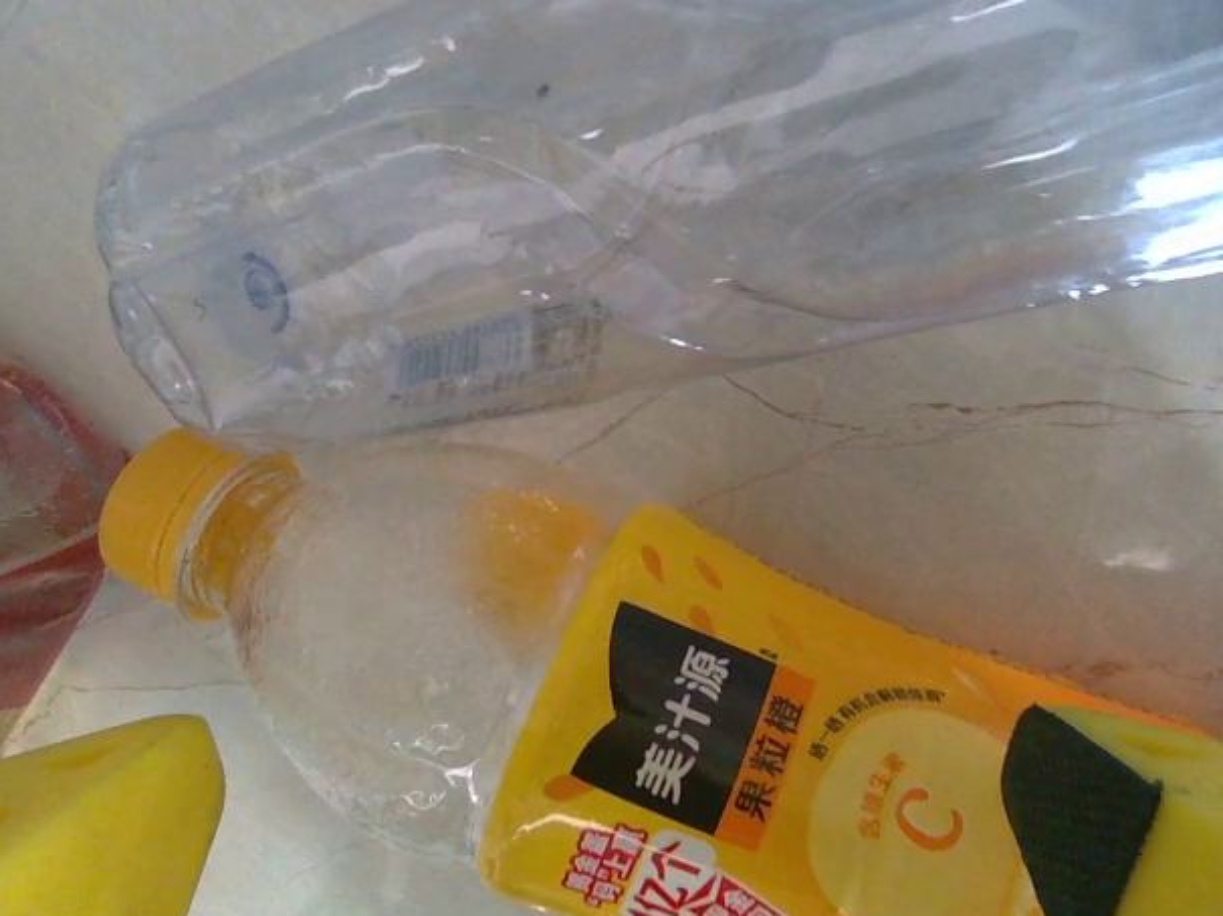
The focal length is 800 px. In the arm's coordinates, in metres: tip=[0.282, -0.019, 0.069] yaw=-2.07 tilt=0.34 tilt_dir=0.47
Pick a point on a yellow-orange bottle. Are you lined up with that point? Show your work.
Yellow-orange bottle: at (769, 755)
Spot straight below the gripper: (619, 739)
Gap right in the picture ≈ 0.018 m
Gap up in the picture ≈ -0.003 m
Picture right, in the arm's axes = (cos(yaw), sin(yaw)) = (cos(-2.07), sin(-2.07)) = (-0.479, -0.878)
Picture up, in the arm's axes = (-sin(yaw), cos(yaw)) = (0.878, -0.479)
Move = gap right · picture right + gap up · picture up = 0.018 · (-0.479, -0.878) + (-0.003) · (0.878, -0.479) = (-0.011, -0.014) m
New position = tip + move = (0.282, -0.019) + (-0.011, -0.014) = (0.271, -0.033) m
Length of the move = √((-0.011)² + (-0.014)²) = 0.018 m
Lined up (within 0.02 m)? 0.018 < 0.02, so yes
